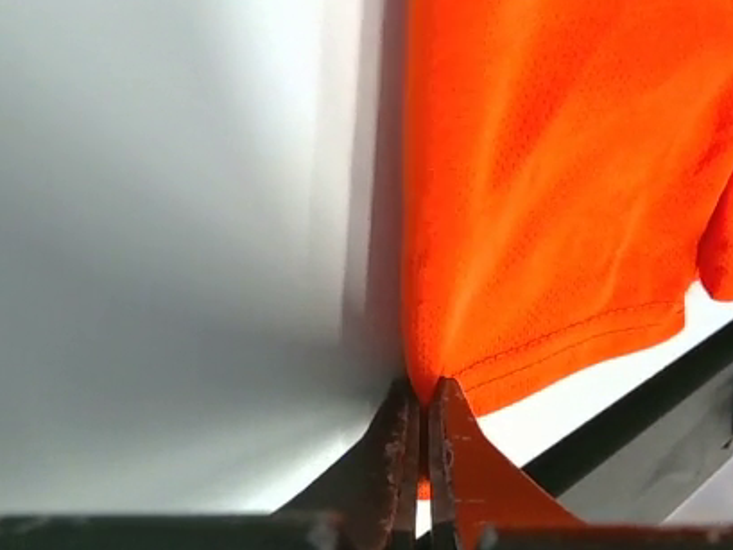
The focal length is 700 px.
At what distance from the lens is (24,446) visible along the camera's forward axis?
0.10 metres

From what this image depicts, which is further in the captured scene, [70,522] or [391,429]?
[391,429]

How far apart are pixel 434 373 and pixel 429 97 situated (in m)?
0.06

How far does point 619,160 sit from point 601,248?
2.3 cm

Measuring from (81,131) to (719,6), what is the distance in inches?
5.18

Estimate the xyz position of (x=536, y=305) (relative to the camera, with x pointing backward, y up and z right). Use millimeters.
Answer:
(-160, -7, 40)

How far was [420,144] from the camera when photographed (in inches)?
4.65

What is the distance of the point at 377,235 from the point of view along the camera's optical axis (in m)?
0.12

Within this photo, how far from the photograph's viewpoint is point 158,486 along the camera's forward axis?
0.12m

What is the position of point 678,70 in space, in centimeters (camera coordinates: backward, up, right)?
(-14.7, 4.4, 6.7)

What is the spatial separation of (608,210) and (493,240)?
39 mm

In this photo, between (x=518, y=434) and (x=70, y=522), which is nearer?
(x=70, y=522)

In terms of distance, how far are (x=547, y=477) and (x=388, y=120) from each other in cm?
16.8

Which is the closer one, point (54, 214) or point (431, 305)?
point (54, 214)

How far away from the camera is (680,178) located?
0.17m

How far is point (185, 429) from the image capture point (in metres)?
0.12

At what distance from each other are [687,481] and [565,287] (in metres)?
0.25

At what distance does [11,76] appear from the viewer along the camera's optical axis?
0.08 metres

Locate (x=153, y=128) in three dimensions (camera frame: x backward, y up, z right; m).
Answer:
(-0.090, 0.018, -0.026)

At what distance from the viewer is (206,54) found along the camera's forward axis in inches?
3.55

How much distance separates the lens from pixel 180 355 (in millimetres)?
110

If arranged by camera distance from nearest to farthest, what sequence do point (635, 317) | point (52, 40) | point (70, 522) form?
point (70, 522) → point (52, 40) → point (635, 317)

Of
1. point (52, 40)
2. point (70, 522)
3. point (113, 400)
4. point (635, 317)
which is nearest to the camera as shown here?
point (70, 522)
